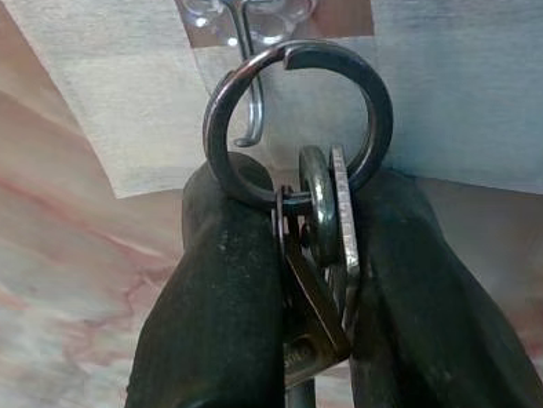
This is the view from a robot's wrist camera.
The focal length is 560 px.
Input: What's the as-the-crow-flies distance from the surface at (50, 223) to the surface at (440, 25) in inches? Round it.
Output: 5
Input: Checking: how far is the surface at (440, 25) from my camera right now in inches? Round it.
Output: 3
Input: What is the depth value of the surface at (495, 273) in inches? Round it.
Output: 5
Input: Find the distance between the surface at (230, 43) and the camera. Give it in inches. Round it.
Output: 3
Input: Give the depth of the surface at (115, 308) relative to the camera. Give it in inches. Round it.
Output: 8
Input: camera to the surface at (371, 75) longer than camera to the surface at (25, 185)?
Output: No
Input: How far into the scene is the surface at (50, 223), counting from the camera in inches? Round it.
Output: 6
